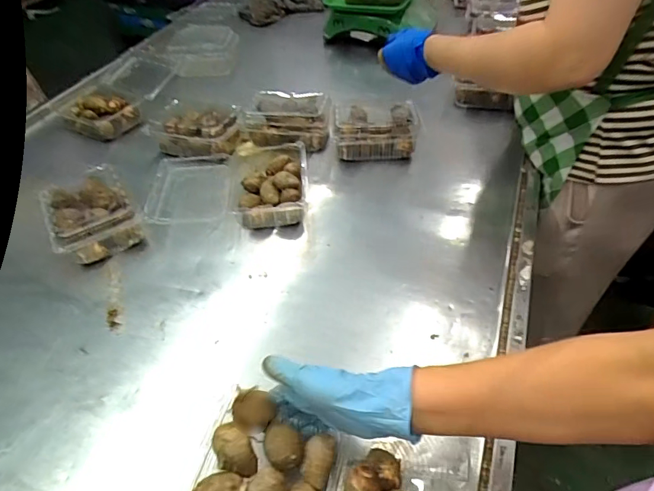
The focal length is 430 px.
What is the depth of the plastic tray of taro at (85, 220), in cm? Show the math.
Edges: (52, 249), (136, 211)
Real size ~ 15.4 cm
Size in pixels = sqrt((136 - 52)**2 + (249 - 211)**2) = 92 px
Depth = focal length * real size / size in pixels = 430 * 15.4 / 92 = 72.0 cm
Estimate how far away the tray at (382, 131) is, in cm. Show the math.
Edges: (333, 130), (418, 130)
Real size ~ 16.6 cm
Size in pixels = 418 - 333 = 85 px
Depth = focal length * real size / size in pixels = 430 * 16.6 / 85 = 84.0 cm
